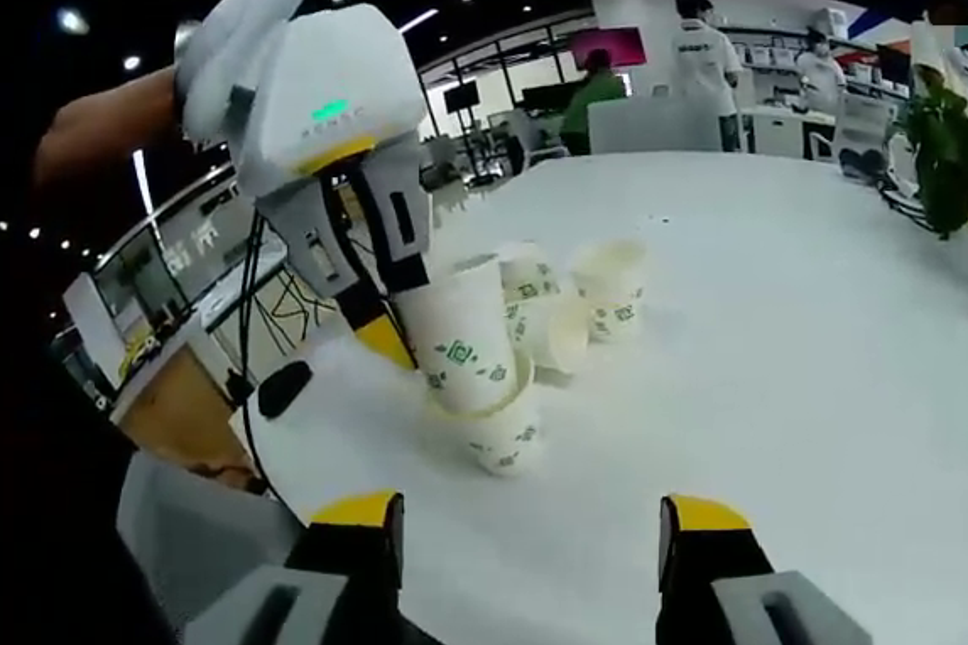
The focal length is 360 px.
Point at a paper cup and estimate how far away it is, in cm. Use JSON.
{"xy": [453, 316], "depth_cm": 17.7}
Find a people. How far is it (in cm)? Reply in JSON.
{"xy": [705, 58], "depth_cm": 149.1}
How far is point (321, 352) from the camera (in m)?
0.485
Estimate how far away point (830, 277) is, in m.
0.327
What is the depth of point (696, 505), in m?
0.094
